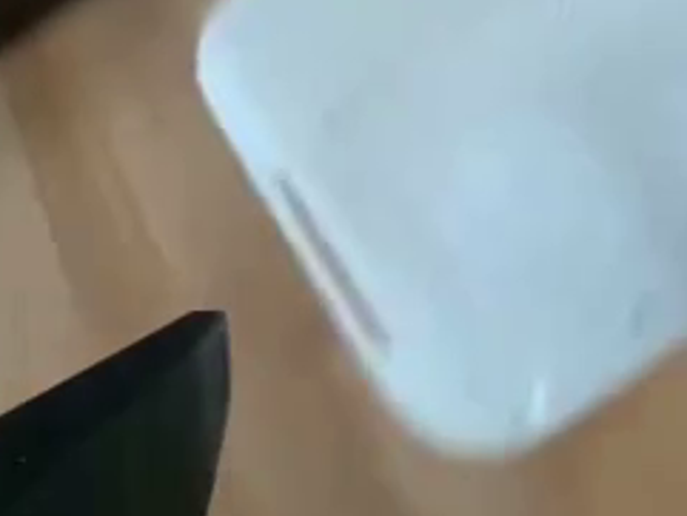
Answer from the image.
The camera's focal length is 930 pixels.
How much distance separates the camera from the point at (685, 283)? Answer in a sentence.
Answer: The camera is separated from the point at (685, 283) by 26.4 cm.
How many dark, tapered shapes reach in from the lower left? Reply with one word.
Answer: One
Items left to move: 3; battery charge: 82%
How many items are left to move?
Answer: 3 items
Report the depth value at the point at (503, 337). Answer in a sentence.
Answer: The estimated depth of the point at (503, 337) from the camera is 27.9 cm.
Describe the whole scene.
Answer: A glossy, pale object with rounded corners and a narrow slot-like mark near one edge fills much of the upper right. A dark, tapered shape, likely part of the gripper, reaches in from the lower left. Behind them is a blurry, brownish surface.
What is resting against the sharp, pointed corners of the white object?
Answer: The white object's visible corners are rounded, not sharp and pointed, and nothing is seen resting against them.
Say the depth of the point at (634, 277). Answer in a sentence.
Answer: The point at (634, 277) sits 27.1 cm from the camera.
